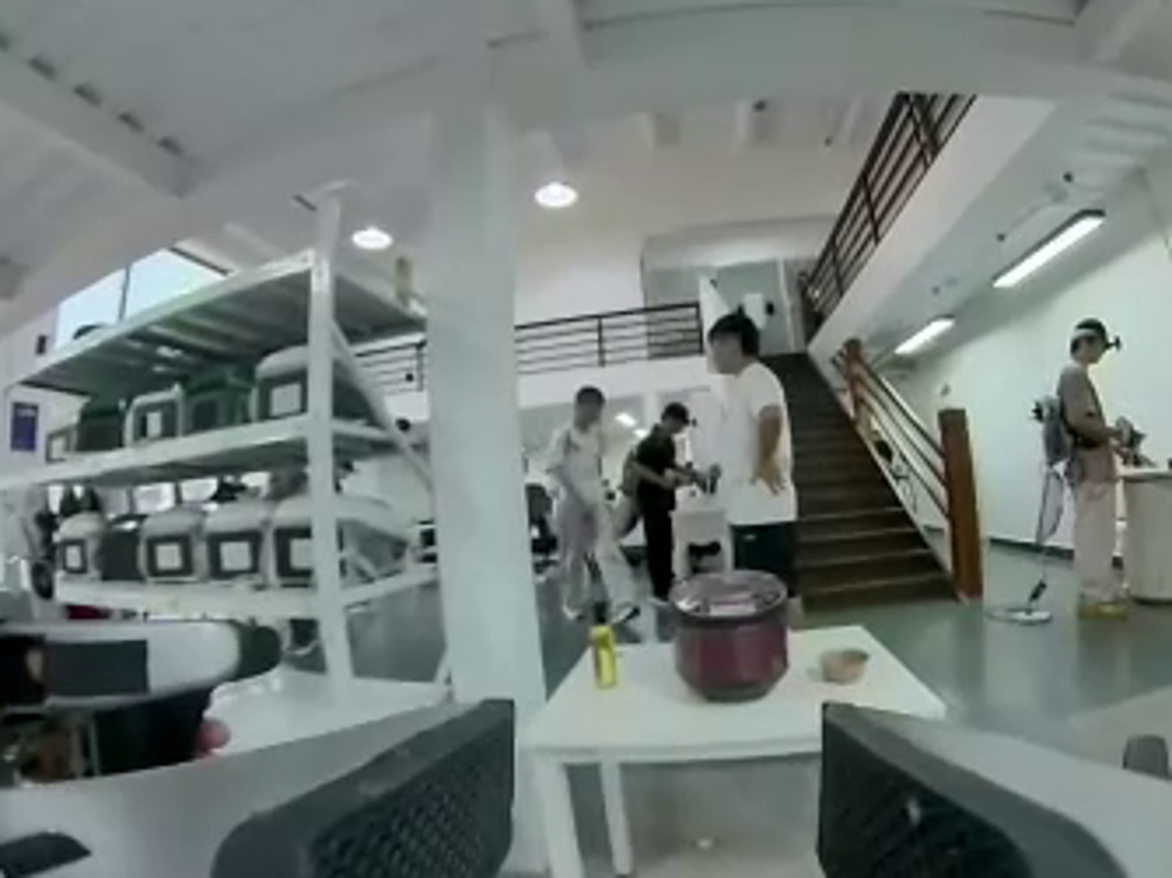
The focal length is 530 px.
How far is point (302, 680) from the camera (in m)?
1.581
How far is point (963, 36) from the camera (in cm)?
152.0
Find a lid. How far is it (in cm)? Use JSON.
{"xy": [722, 592], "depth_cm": 106.3}
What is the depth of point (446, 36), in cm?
158.2
